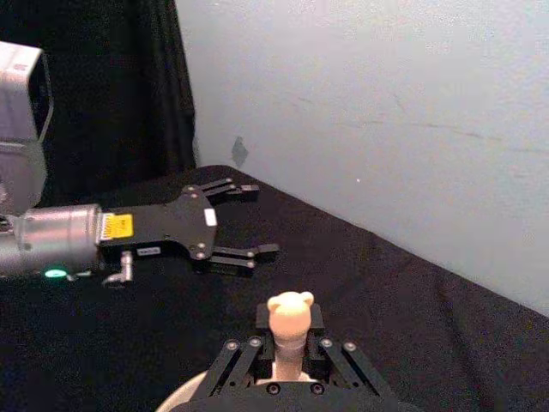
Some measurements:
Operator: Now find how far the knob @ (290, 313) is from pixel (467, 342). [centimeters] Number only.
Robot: 28.9
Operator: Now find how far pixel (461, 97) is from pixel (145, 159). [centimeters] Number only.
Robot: 78.3
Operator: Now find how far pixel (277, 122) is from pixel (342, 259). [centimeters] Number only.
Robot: 29.7
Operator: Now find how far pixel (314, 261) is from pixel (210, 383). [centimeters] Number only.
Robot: 36.3
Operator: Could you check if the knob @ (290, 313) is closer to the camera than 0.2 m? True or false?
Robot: True.
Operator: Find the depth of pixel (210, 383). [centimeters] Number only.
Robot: 10.9
